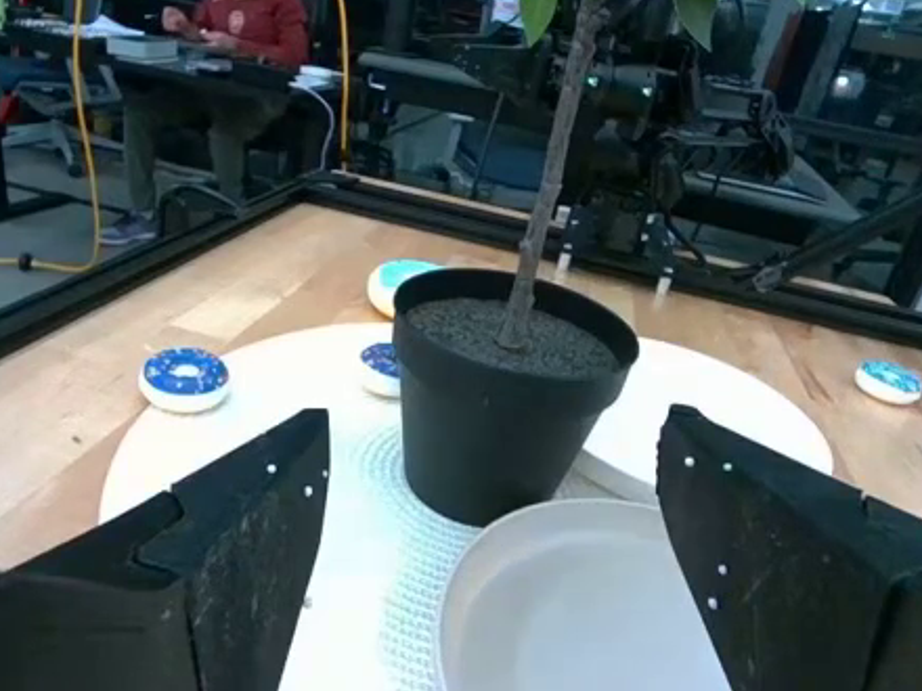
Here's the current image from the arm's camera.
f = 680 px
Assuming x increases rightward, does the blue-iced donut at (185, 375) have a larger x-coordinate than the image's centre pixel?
no
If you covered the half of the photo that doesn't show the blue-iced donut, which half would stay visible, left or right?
left
